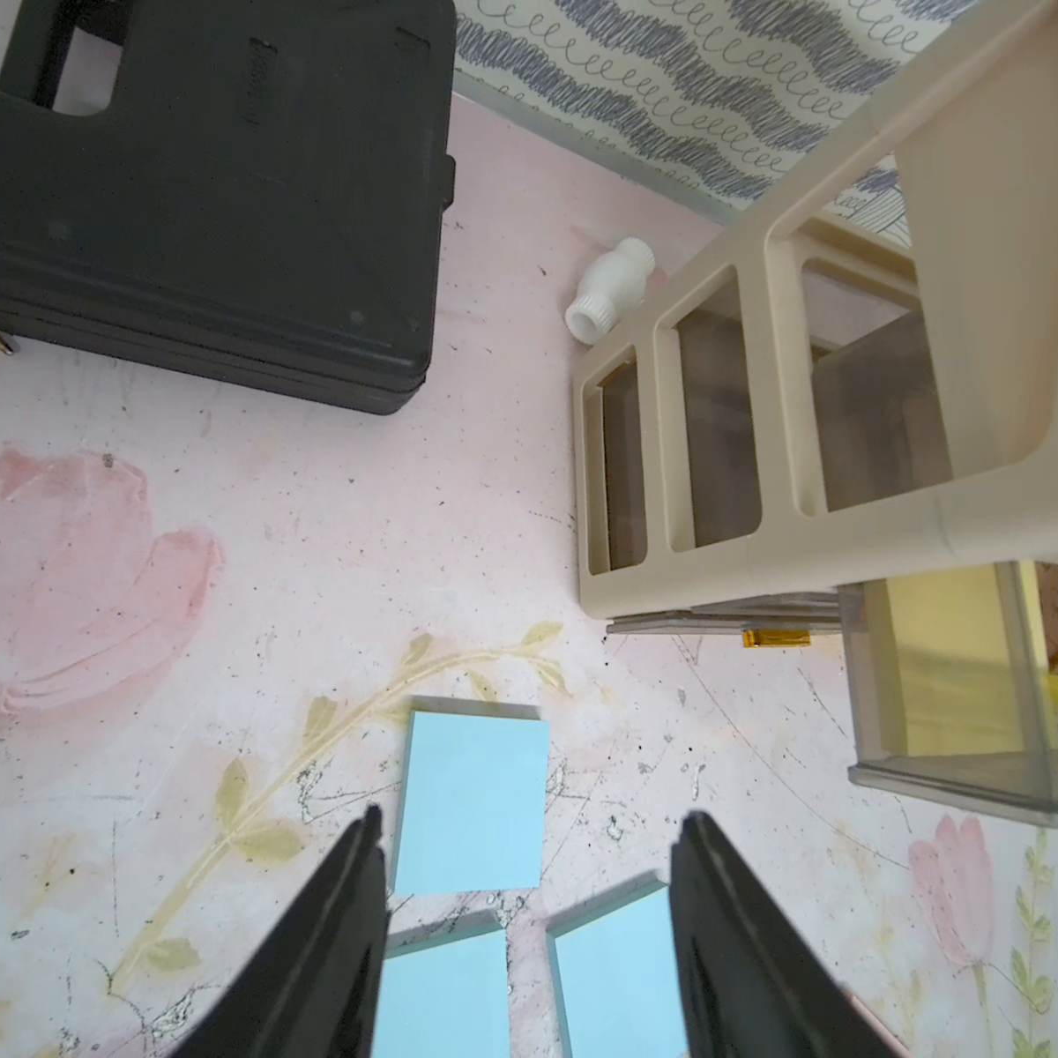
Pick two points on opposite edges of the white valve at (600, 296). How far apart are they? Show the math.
True size ≈ 7.6 cm
Edges: (568, 328), (650, 248)
Size in the image = sqrt((650 - 568)^2 + (328 - 248)^2) = 115 px
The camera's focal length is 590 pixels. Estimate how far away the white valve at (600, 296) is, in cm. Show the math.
Distance = focal length * true size / size in the image = 590 * 7.6 / 115 = 39.0 cm
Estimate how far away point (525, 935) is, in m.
0.307
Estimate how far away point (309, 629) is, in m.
0.293
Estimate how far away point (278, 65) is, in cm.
27.8
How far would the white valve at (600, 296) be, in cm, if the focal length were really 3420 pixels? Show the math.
Distance = focal length * true size / size in the image = 3420 * 7.6 / 115 = 226.0 cm
